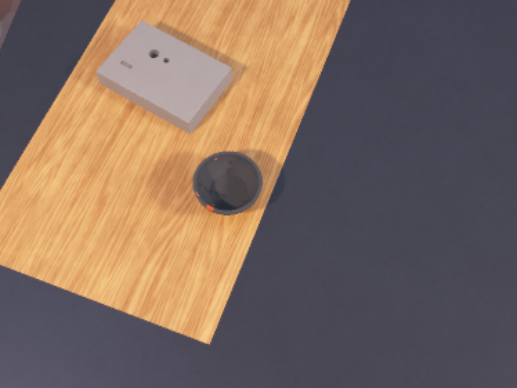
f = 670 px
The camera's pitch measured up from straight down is 25 degrees.
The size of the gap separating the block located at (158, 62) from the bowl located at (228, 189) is 62 millimeters.
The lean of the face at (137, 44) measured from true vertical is 90 degrees.
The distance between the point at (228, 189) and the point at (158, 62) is 212 millimeters.
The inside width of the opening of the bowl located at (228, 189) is 80 millimeters.
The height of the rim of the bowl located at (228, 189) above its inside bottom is 28 millimeters.
